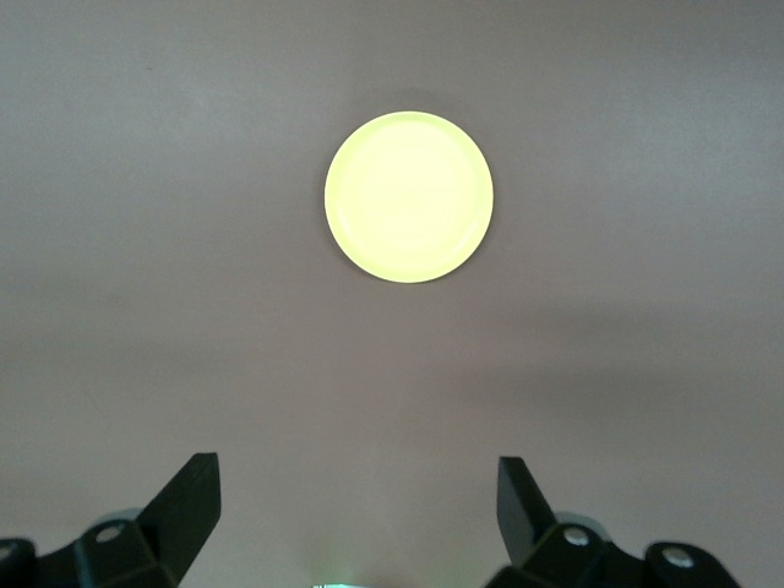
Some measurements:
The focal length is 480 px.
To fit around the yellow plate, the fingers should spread 18.4 cm.
